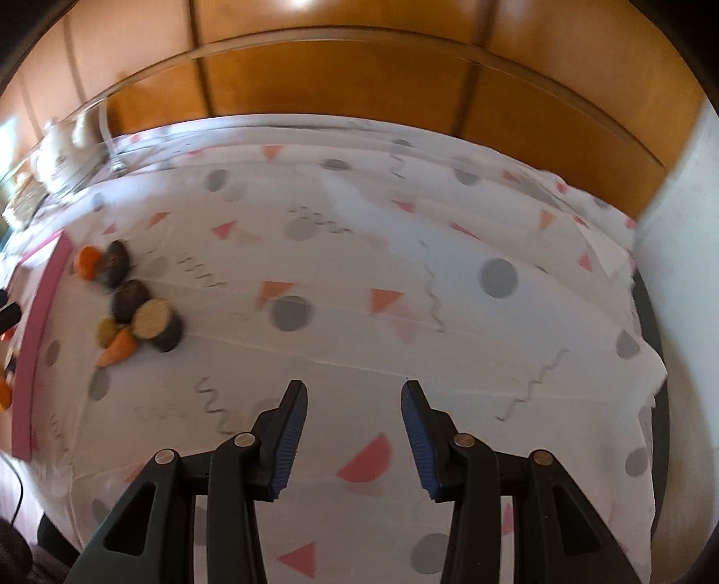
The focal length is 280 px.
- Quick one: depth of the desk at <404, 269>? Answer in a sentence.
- In camera coordinates, the desk at <404, 269> has a depth of 22.2cm.
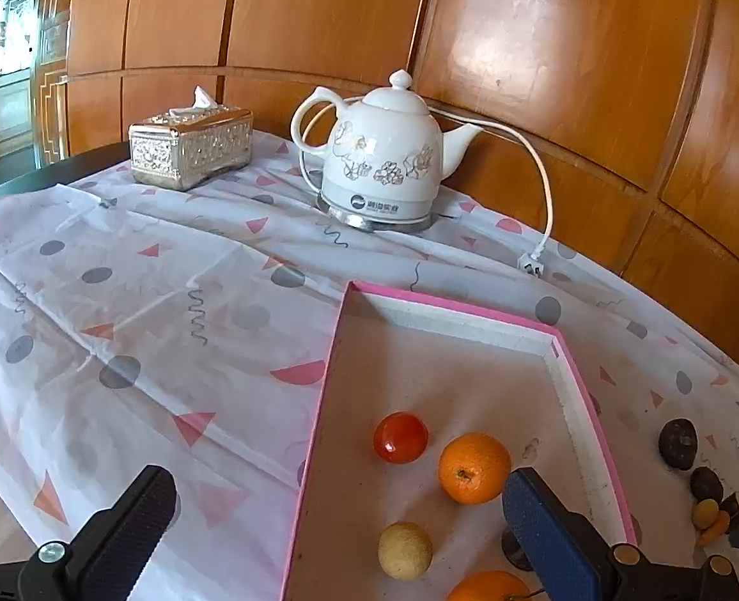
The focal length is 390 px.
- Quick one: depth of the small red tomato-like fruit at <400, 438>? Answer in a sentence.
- In camera coordinates, the small red tomato-like fruit at <400, 438> has a depth of 19.9cm.
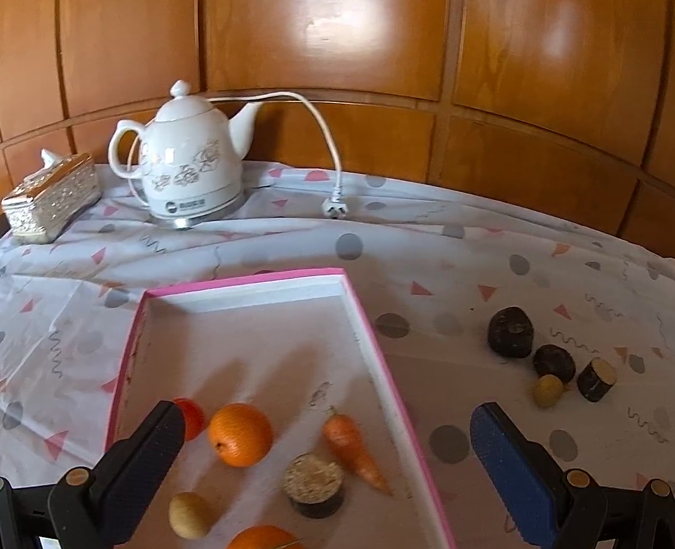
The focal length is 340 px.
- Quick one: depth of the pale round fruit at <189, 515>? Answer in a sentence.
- In camera coordinates, the pale round fruit at <189, 515> has a depth of 13.7cm.
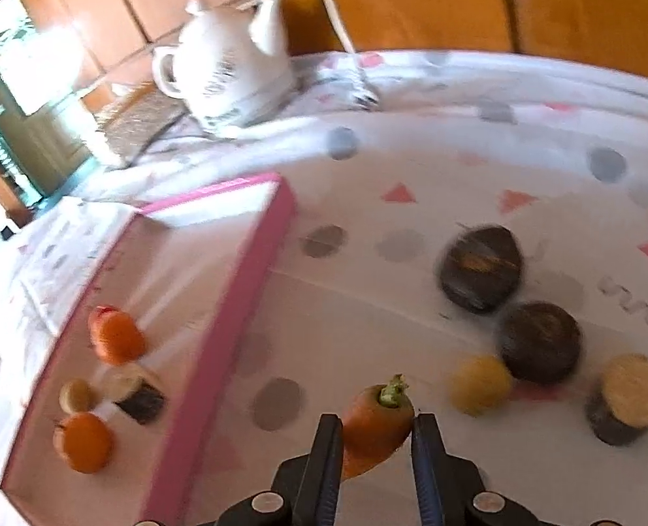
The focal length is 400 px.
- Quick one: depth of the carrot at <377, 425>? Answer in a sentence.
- In camera coordinates, the carrot at <377, 425> has a depth of 11.3cm.
